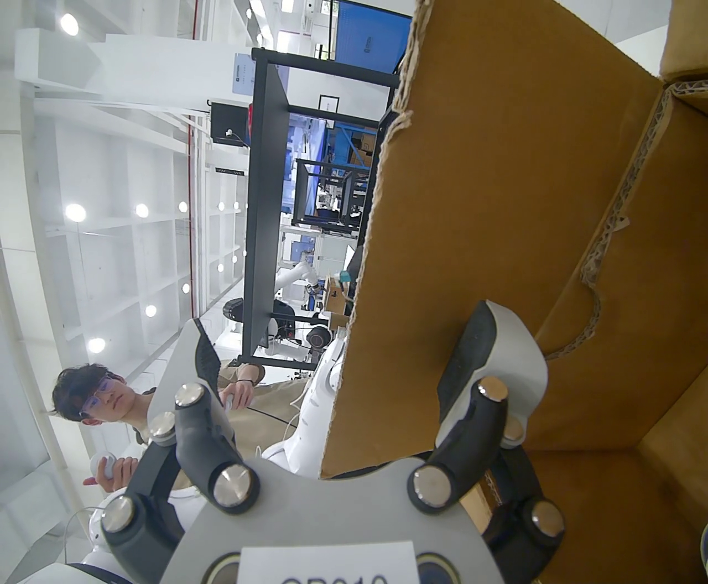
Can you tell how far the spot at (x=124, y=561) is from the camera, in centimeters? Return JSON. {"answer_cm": 5.5}
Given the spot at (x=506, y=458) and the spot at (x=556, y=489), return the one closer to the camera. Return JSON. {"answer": "spot at (x=506, y=458)"}
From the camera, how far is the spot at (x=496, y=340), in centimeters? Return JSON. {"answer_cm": 7.6}
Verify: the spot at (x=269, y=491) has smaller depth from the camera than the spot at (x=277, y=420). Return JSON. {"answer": true}
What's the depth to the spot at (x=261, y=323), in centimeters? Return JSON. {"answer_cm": 88.0}
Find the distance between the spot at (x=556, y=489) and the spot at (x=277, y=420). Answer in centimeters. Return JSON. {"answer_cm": 81.6}
